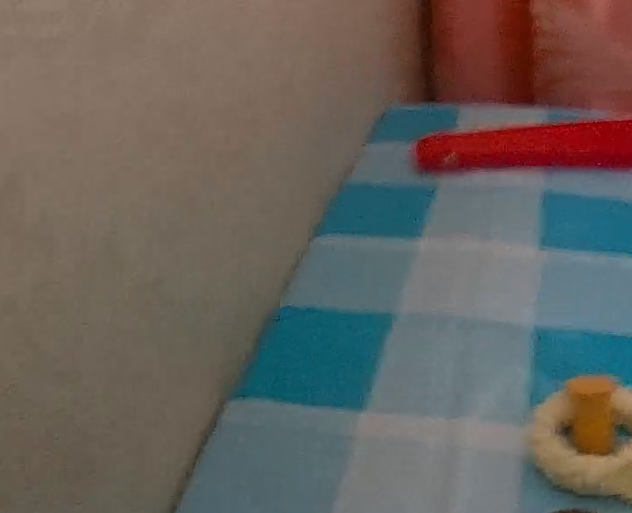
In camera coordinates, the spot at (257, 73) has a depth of 262 mm.
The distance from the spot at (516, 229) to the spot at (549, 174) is 66 mm.
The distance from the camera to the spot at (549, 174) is 357 mm.
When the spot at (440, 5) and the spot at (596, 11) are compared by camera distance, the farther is the spot at (440, 5).
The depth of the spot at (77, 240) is 164 mm.
